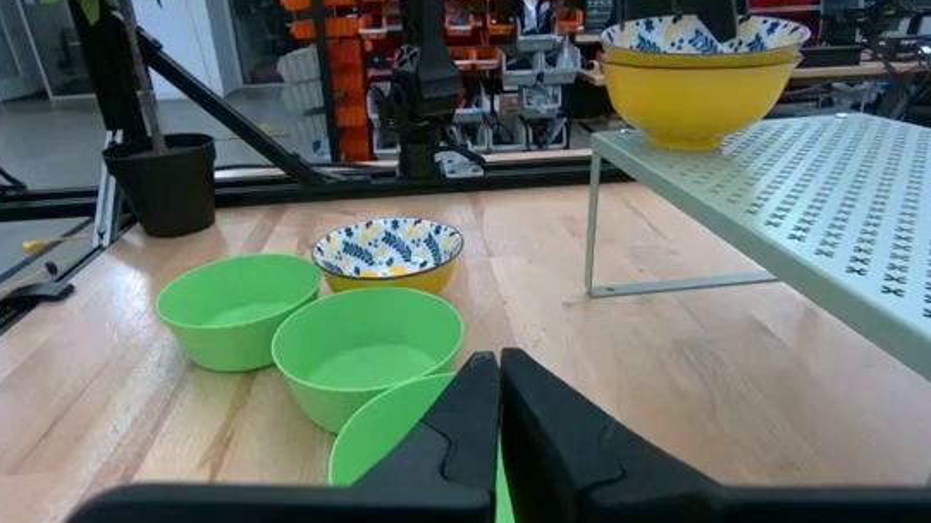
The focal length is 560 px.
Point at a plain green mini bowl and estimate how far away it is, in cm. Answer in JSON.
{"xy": [226, 305], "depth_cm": 46.4}
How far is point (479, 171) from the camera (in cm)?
74.7
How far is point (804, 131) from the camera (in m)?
0.39
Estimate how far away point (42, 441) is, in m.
0.34
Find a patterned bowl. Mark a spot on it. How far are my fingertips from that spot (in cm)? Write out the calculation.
Where the fingertips would meet: at (492, 371), depth ≈ 10.9 cm
Patterned bowl: at (384, 253), depth ≈ 50.0 cm
Ahead = object depth - fingertip depth = 50.0 - 10.9 = 39.1 cm
Right of the fingertips ≈ -5.9 cm
Down from the fingertips ≈ -3.9 cm
Distance = √(ahead² + right² + down²) = √(39.1² + (-5.9)² + (-3.9)²) = 39.7 cm
